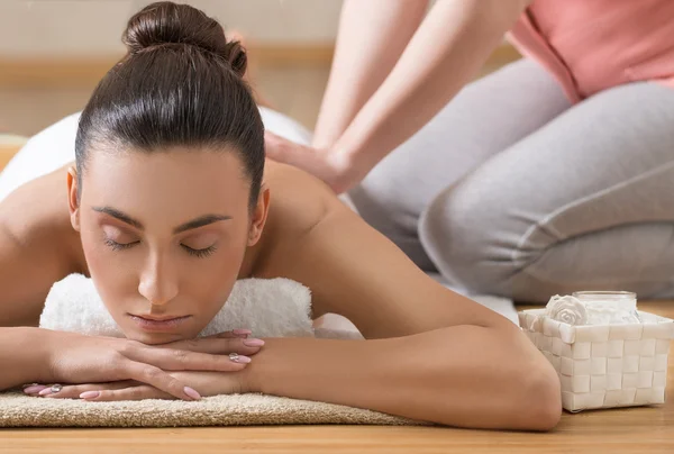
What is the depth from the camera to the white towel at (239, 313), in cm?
178.2
